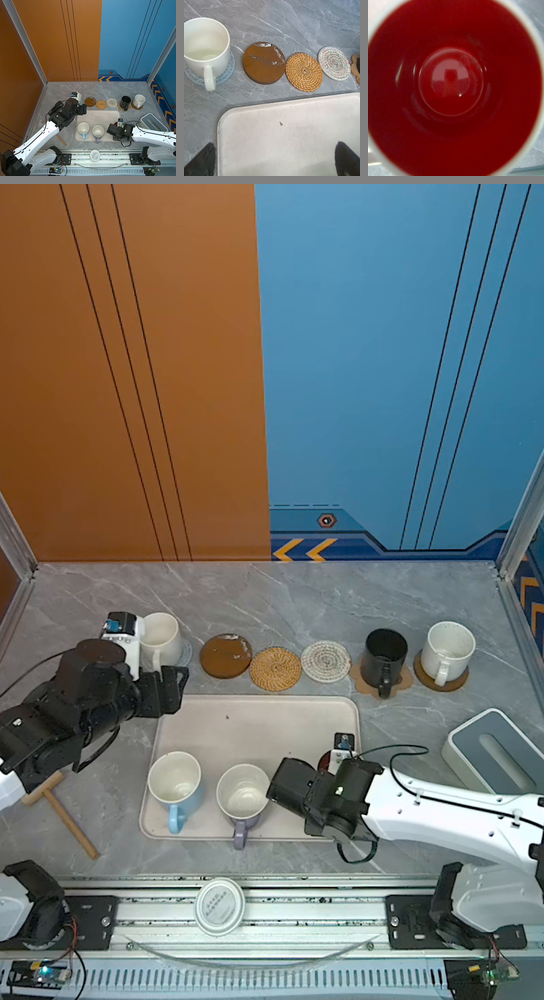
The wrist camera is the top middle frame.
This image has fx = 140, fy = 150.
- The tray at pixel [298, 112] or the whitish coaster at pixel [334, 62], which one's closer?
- the tray
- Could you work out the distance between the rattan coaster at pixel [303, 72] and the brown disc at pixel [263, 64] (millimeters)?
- 109 millimeters
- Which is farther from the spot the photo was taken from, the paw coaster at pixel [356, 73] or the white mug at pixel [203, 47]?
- the paw coaster
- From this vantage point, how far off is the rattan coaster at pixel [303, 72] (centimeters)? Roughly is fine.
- 38 centimeters
